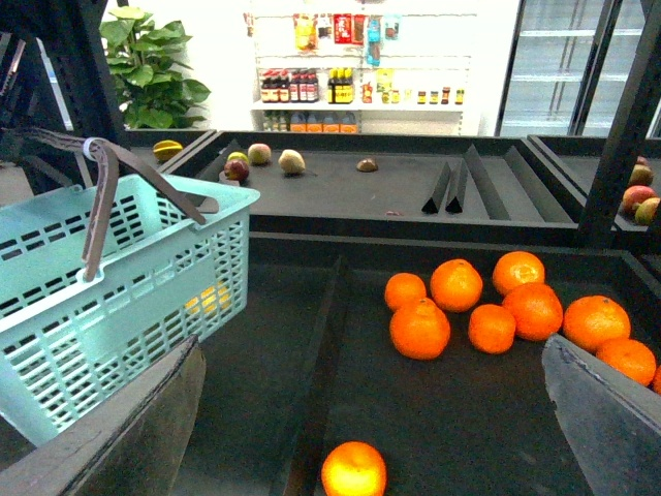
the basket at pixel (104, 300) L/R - Left
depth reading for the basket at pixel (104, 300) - 406 millimetres
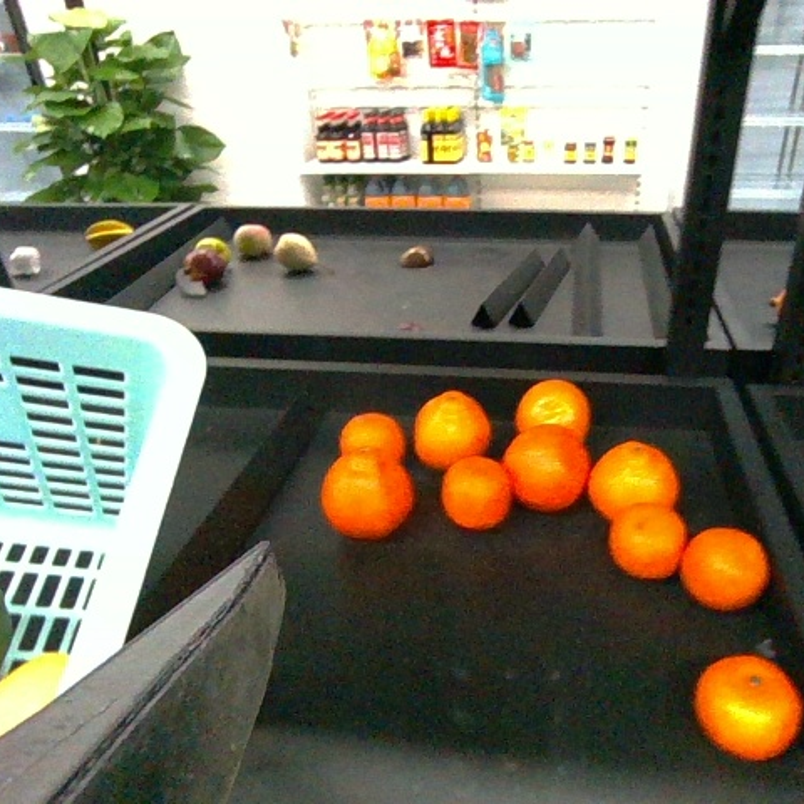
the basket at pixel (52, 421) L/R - Left
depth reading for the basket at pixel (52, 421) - 397 millimetres
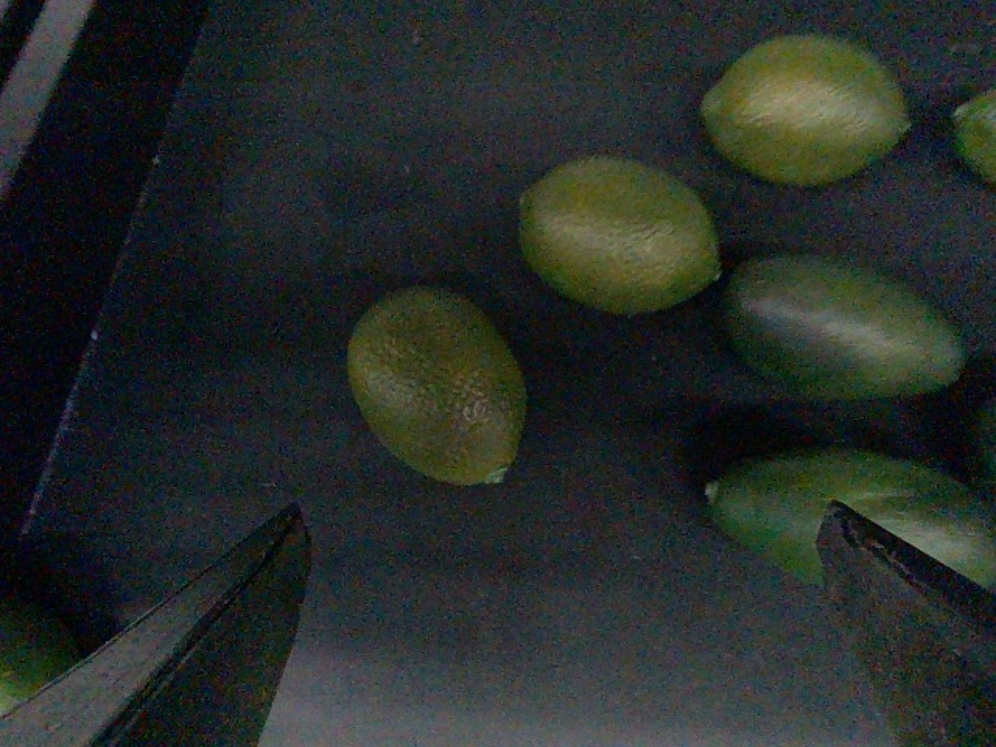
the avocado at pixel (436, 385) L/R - Left
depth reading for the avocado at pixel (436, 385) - 226 millimetres
